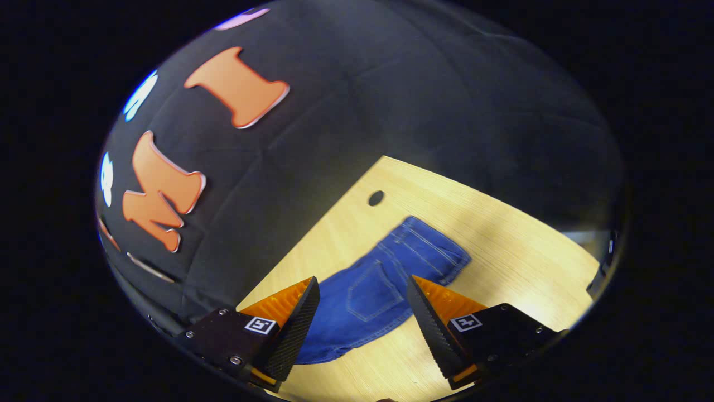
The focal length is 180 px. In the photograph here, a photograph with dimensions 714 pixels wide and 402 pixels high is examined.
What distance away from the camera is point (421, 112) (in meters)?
0.479

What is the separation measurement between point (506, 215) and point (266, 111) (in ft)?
1.920

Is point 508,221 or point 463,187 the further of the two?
point 463,187

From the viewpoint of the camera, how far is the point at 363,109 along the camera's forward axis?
464 millimetres

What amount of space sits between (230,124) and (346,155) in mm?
347

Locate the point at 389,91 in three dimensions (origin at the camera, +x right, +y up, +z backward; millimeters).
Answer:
(97, 399, -439)

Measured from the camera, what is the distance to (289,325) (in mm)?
69

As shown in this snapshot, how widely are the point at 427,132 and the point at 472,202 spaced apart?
0.345 metres

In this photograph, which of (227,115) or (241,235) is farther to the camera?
(241,235)

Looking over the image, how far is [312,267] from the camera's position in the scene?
469 mm

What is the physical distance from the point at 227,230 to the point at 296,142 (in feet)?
1.129

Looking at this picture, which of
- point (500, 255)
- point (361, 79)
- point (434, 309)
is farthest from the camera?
point (361, 79)

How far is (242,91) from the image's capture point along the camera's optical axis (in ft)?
0.903

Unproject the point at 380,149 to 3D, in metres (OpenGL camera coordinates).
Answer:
(0.075, 0.207, -0.559)

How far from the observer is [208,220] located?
36.6 centimetres

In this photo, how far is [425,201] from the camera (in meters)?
0.410

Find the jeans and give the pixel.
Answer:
[390, 273]

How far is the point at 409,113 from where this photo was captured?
0.487 metres
